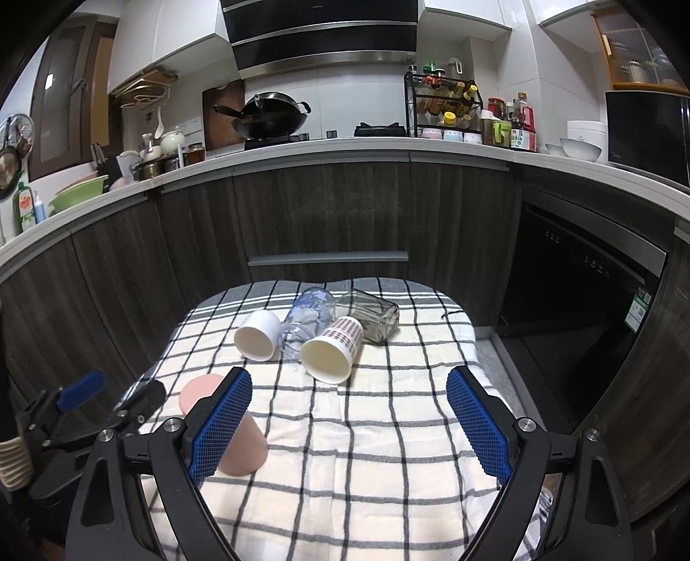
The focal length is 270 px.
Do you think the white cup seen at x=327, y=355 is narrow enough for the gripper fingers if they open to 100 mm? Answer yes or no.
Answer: yes
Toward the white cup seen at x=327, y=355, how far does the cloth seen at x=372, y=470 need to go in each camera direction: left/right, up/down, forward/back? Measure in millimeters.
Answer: 54 mm to the left / 110 mm up / 106 mm forward
